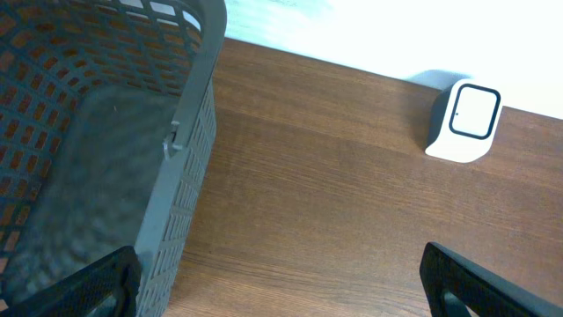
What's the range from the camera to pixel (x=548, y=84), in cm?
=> 49.0cm
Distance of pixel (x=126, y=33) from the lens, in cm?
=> 35.6cm
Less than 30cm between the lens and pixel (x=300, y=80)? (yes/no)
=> No
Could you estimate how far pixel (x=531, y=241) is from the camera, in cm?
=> 50.8cm
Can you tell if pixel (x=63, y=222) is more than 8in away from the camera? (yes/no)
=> Yes
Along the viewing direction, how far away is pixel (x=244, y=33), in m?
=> 0.557m
